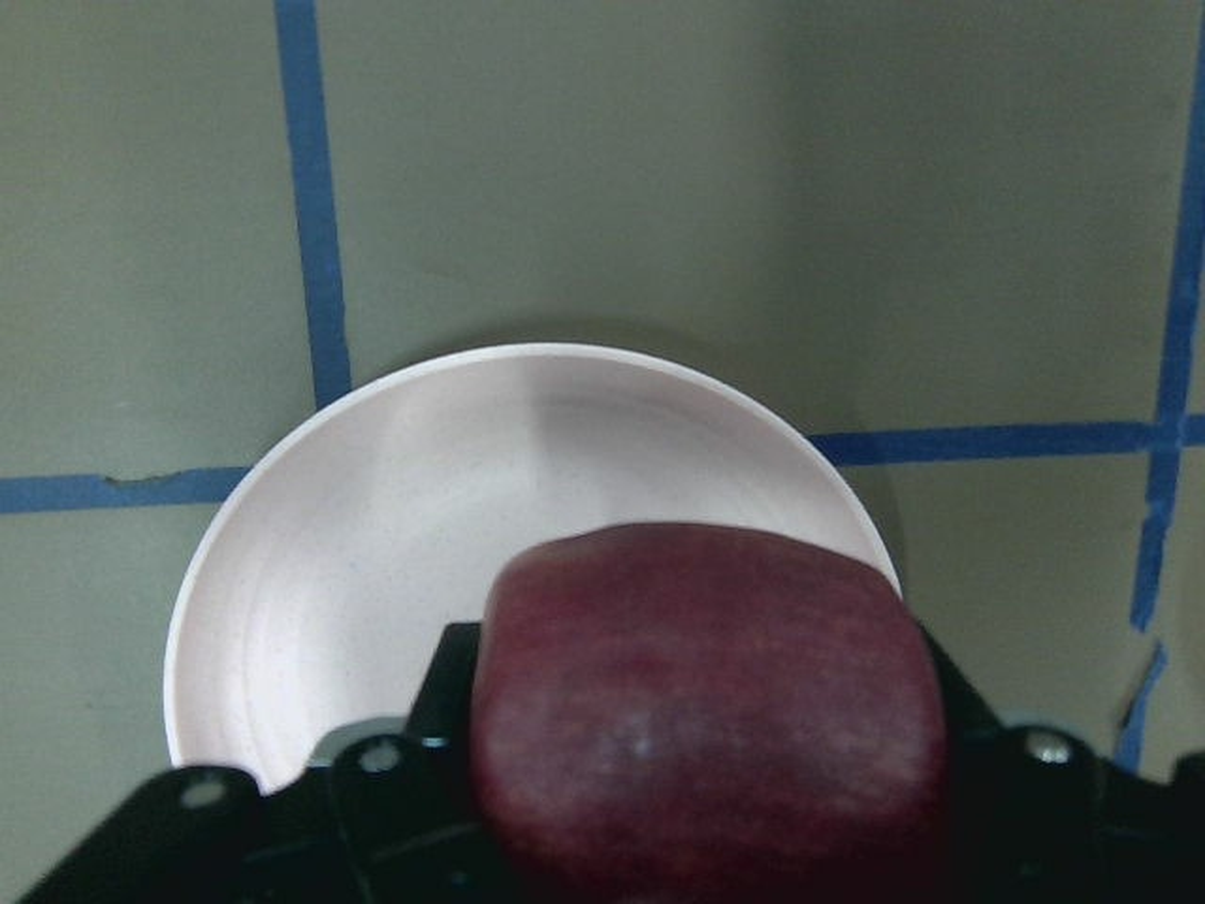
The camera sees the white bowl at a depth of 0.242 m.
